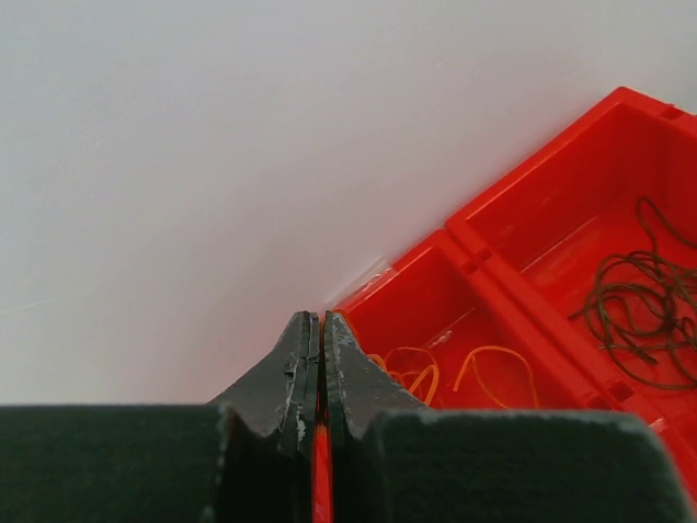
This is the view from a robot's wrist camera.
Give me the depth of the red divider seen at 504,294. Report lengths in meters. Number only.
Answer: 0.232
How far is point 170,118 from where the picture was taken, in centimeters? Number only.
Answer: 18.3
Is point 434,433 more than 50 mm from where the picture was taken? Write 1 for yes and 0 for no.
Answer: 0
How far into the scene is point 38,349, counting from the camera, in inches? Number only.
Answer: 8.6
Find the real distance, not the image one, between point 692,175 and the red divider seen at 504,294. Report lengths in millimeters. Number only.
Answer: 112
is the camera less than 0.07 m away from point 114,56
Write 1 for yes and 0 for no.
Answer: 0
